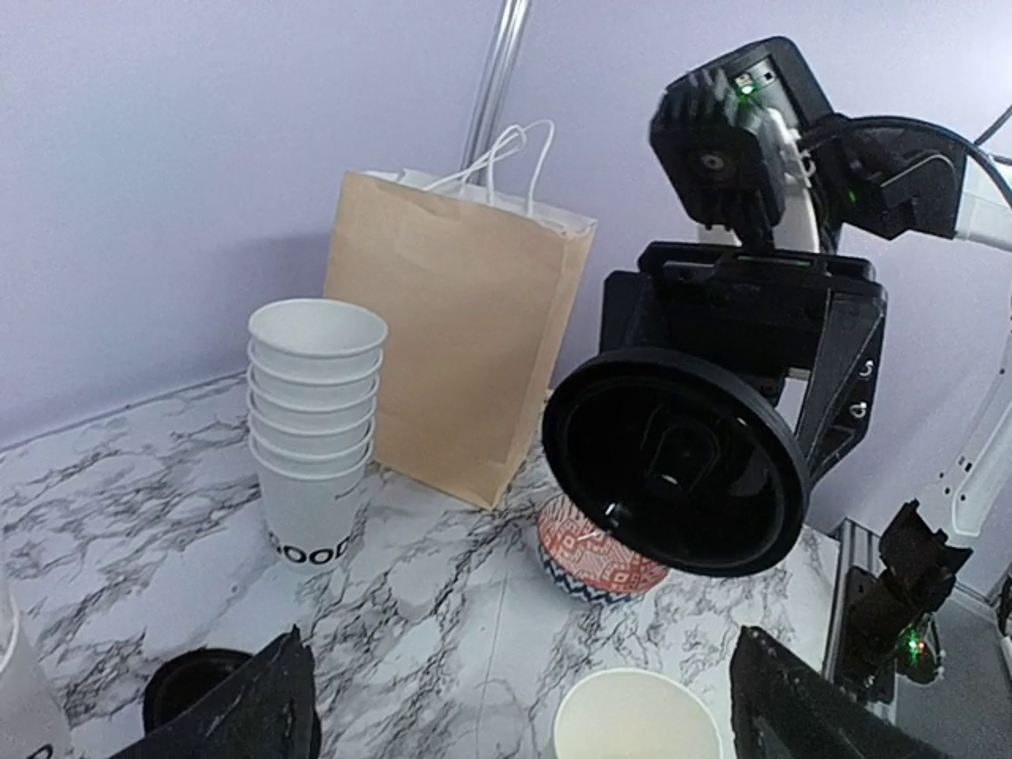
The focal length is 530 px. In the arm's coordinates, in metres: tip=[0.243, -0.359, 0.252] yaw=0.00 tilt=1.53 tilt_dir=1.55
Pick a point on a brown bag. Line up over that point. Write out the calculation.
Brown bag: pixel (468, 269)
Where the gripper would land: below the picture
Gap right in the picture: about -0.033 m
Gap up in the picture: about 0.357 m
Picture right, in the arm's axes = (cos(yaw), sin(yaw)) = (cos(0.00), sin(0.00)) = (1.000, 0.000)
Picture up, in the arm's axes = (-sin(yaw), cos(yaw)) = (0.000, 1.000)
Move = gap right * picture right + gap up * picture up = -0.033 * (1.000, 0.000) + 0.357 * (0.000, 1.000) = (-0.033, 0.357) m
Target = tip + move = (0.243, -0.359) + (-0.033, 0.357) = (0.210, -0.002) m
Length of the move = sqrt((-0.033)^2 + 0.357^2) = 0.359 m
Lined up to begin with (within 0.02 m)? 0.359 >= 0.02, so no
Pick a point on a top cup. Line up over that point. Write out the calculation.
Top cup: pixel (324, 324)
Where the gripper would land: below the picture
Gap right in the picture: about -0.122 m
Gap up in the picture: about 0.277 m
Picture right, in the arm's axes = (cos(yaw), sin(yaw)) = (cos(0.00), sin(0.00)) = (1.000, 0.000)
Picture up, in the arm's axes = (-sin(yaw), cos(yaw)) = (0.000, 1.000)
Move = gap right * picture right + gap up * picture up = -0.122 * (1.000, 0.000) + 0.277 * (0.000, 1.000) = (-0.122, 0.277) m
Target = tip + move = (0.243, -0.359) + (-0.122, 0.277) = (0.121, -0.082) m
Length of the move = sqrt((-0.122)^2 + 0.277^2) = 0.303 m
Lined up to begin with (within 0.02 m)? 0.303 >= 0.02, so no
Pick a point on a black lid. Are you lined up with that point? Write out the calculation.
Black lid: pixel (666, 449)
Where the gripper would land: below the picture
Gap right in the picture: about 0.048 m
Gap up in the picture: about 0.084 m
Picture right, in the arm's axes = (cos(yaw), sin(yaw)) = (cos(0.00), sin(0.00)) = (1.000, 0.000)
Picture up, in the arm's axes = (-sin(yaw), cos(yaw)) = (0.000, 1.000)
Move = gap right * picture right + gap up * picture up = 0.048 * (1.000, 0.000) + 0.084 * (0.000, 1.000) = (0.048, 0.084) m
Target = tip + move = (0.243, -0.359) + (0.048, 0.084) = (0.291, -0.275) m
Length of the move = sqrt(0.048^2 + 0.084^2) = 0.097 m
Lined up (within 0.02 m)? 0.097 >= 0.02, so no
